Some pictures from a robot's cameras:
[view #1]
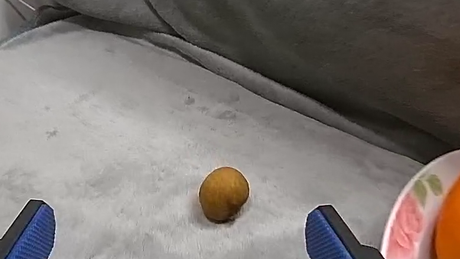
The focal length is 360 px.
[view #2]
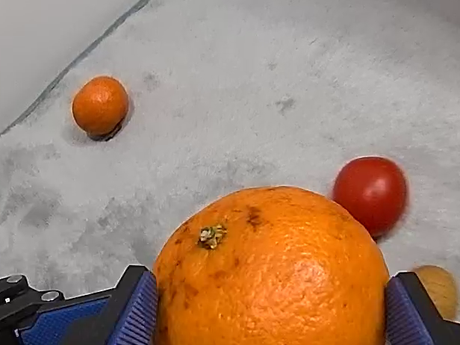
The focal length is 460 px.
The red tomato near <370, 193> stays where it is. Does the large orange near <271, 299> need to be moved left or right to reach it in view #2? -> right
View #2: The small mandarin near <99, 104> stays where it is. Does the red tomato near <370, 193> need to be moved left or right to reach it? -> left
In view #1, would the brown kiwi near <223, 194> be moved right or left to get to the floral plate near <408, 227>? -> right
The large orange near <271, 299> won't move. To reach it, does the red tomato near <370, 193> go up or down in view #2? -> down
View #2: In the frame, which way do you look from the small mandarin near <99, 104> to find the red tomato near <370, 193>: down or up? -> down
